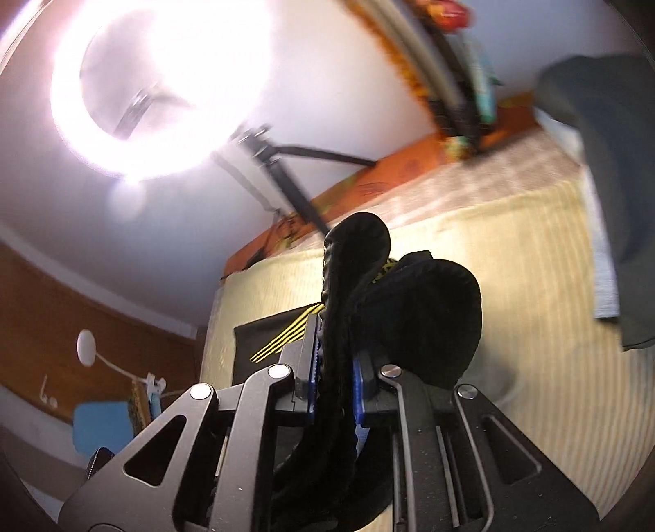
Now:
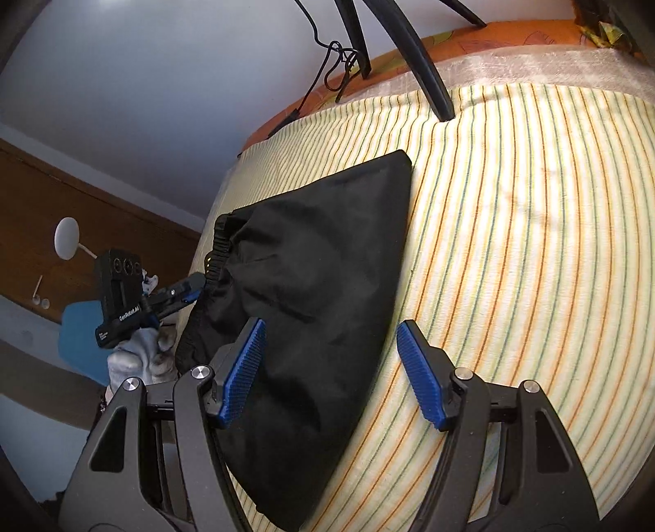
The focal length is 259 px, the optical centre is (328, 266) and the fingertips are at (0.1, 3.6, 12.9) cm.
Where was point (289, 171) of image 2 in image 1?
[266, 300]
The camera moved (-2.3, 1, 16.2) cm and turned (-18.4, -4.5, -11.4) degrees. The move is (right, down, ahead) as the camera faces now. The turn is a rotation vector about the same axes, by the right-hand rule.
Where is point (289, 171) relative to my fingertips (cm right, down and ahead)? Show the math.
Match in image 1: (266, 300)
Lens distortion: too large to triangulate
Depth ≈ 28.3 cm
Right of the camera ≈ -4.4 cm
Down from the camera ≈ -11.1 cm
From the fingertips = (right, down, depth) − fingertips = (-4.4, -11.1, 28.3) − (0.1, 3.6, 12.9) = (-4.5, -14.7, 15.4) cm
Between the fingers? no
